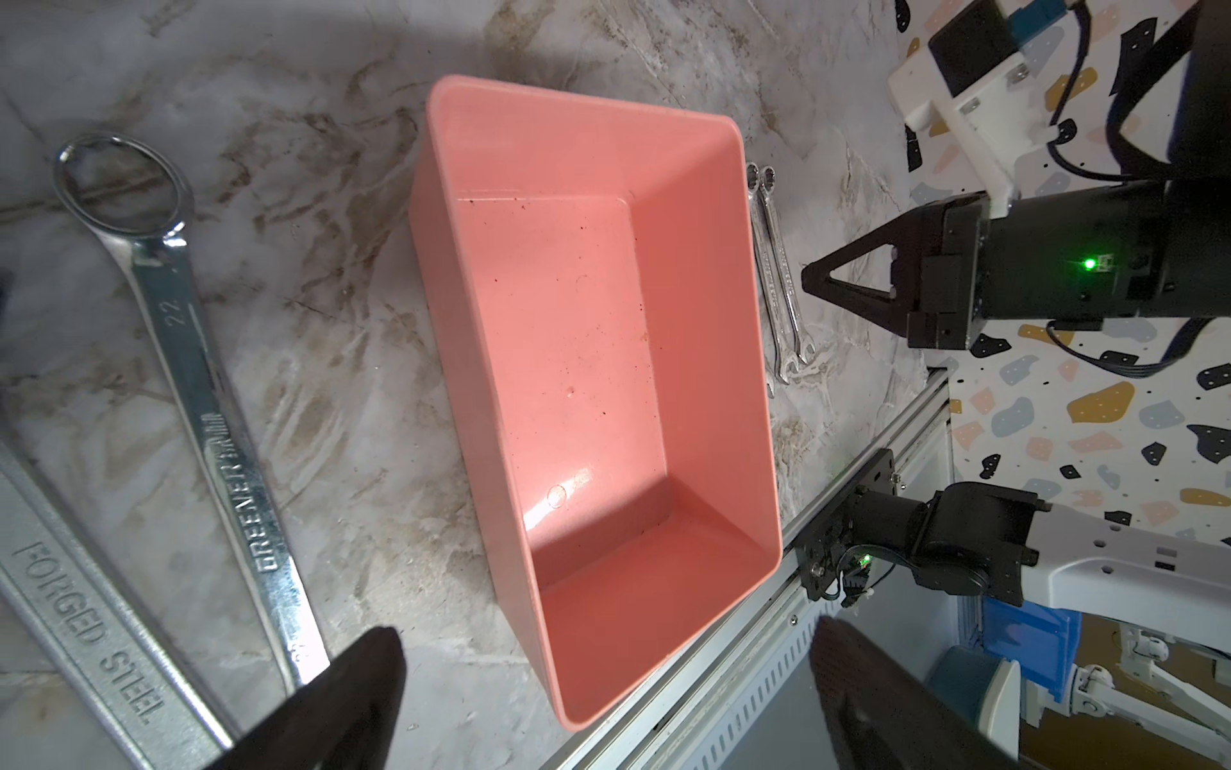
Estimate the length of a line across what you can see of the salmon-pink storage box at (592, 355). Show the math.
Physical size ~ 23.3 cm
Edges: (567, 94), (626, 693)
Size in pixels = sqrt((626 - 567)**2 + (693 - 94)**2) = 602 px
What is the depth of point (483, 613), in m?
0.239
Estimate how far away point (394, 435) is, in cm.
20.8
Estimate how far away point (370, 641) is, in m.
0.087
